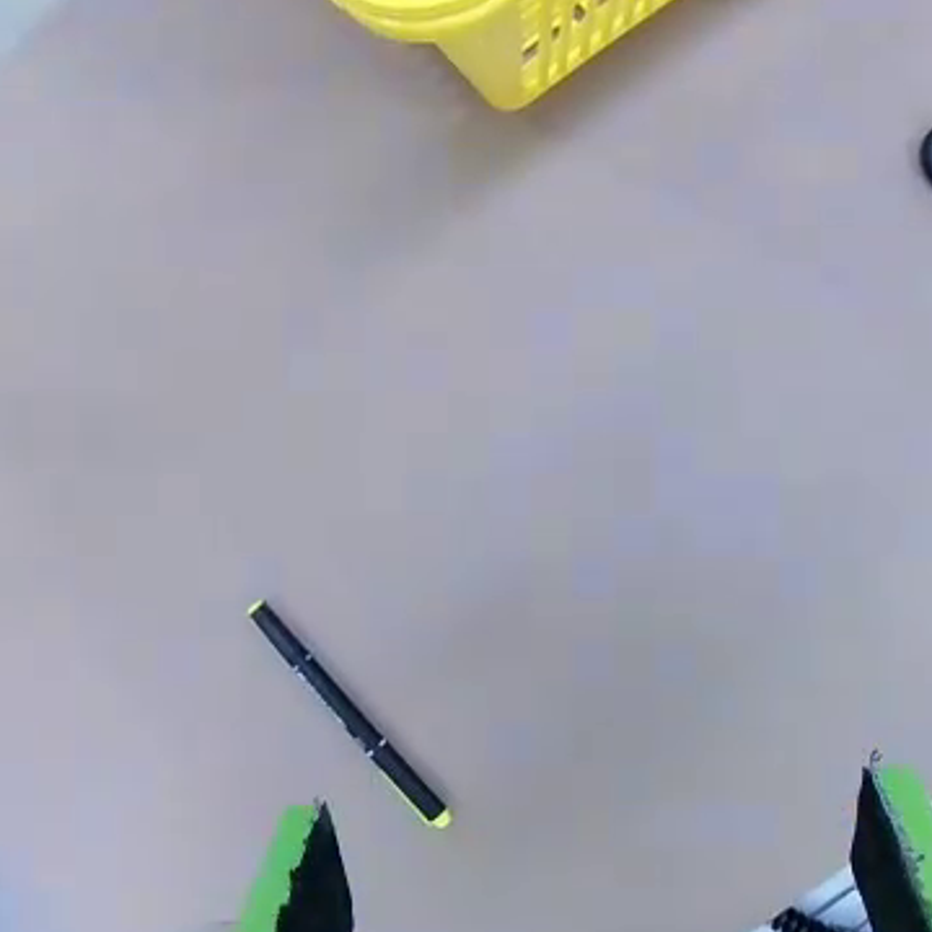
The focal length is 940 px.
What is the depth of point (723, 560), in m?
0.403
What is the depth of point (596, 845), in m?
0.419
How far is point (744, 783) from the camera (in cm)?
41.1
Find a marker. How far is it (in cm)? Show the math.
Pixel: (262, 617)
Opposite edges: (251, 606), (447, 827)
Size in pixels = sqrt((447 - 251)^2 + (827 - 606)^2) = 295 px
True size: about 13.6 cm
Distance = focal length * true size / size in pixels = 940 * 13.6 / 295 = 43.3 cm
